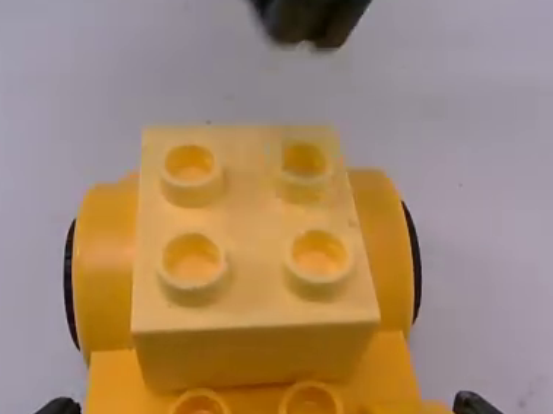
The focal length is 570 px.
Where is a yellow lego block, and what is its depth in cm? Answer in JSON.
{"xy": [253, 289], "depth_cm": 7.9}
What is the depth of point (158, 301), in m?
0.077
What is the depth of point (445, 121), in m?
0.160
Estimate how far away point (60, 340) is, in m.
0.117
